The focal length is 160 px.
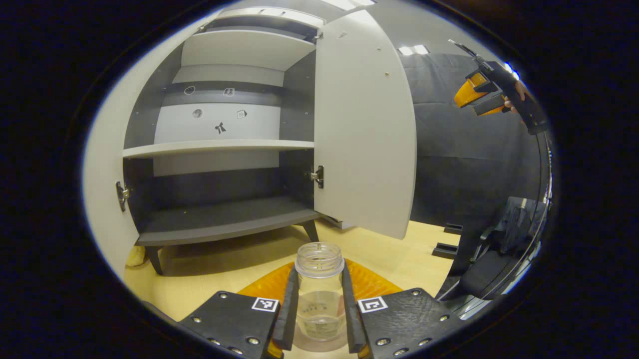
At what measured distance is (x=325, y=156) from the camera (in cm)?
39.7

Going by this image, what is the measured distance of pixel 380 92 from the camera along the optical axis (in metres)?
0.248

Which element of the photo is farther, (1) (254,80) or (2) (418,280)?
(1) (254,80)

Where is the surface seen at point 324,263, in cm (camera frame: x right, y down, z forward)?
(0.4, 7.2, 11.1)

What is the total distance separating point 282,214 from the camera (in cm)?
42.2

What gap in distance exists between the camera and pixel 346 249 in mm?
463

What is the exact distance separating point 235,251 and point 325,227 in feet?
1.205

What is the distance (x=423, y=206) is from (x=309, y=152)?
3.099 feet

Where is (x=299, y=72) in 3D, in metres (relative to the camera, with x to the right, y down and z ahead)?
(-0.074, -0.477, 0.469)

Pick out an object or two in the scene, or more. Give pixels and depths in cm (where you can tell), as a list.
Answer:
- wooden table (219, 269): 30.5 cm
- coaster (320, 345)

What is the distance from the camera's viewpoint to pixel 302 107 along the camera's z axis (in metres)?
0.473

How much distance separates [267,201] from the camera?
0.534m

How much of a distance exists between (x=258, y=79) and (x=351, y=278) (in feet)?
2.581

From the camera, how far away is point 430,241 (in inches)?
17.34

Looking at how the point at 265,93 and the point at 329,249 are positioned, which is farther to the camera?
the point at 265,93

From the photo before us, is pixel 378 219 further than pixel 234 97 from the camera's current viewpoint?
No

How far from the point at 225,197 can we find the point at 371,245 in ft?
1.827

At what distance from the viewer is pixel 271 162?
2.045 feet
